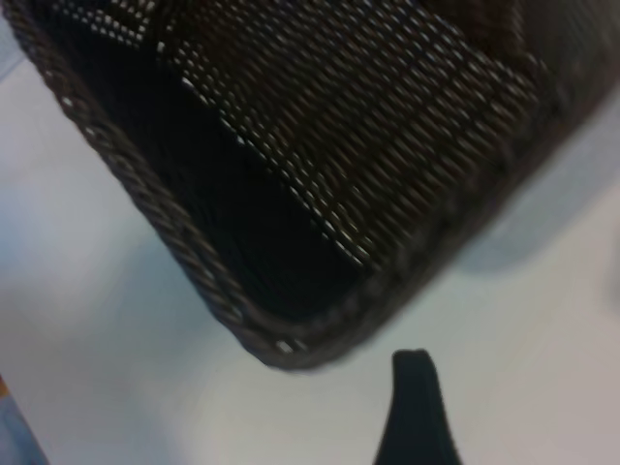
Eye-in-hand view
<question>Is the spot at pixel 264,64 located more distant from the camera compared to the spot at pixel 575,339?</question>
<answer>Yes.</answer>
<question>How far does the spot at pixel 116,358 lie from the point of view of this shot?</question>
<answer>37.1 centimetres.</answer>
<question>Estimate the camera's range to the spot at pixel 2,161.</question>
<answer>45.9 centimetres.</answer>
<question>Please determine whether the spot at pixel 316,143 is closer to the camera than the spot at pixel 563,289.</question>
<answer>No.</answer>
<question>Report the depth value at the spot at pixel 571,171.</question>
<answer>33.8 centimetres.</answer>
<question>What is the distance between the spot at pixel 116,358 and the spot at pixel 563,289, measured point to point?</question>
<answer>31.3 centimetres.</answer>
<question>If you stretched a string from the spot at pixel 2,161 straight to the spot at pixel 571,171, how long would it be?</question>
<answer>47.4 centimetres.</answer>
